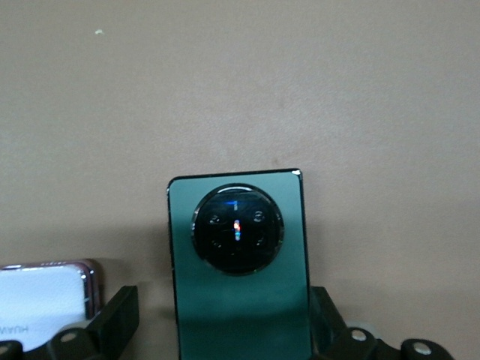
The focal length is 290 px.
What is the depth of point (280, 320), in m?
0.15
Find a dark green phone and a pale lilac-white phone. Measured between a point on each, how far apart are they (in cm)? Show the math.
Dark green phone: at (238, 244), depth ≈ 14.6 cm
Pale lilac-white phone: at (47, 296), depth ≈ 14.1 cm
Difference across the image ≈ 9.7 cm
Depth difference = 14.6 - 14.1 = 0.5 cm
Distance = sqrt(difference across the image^2 + depth difference^2) = sqrt(9.7^2 + 0.5^2) = 9.7 cm
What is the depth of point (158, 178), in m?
0.16
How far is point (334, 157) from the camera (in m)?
0.16
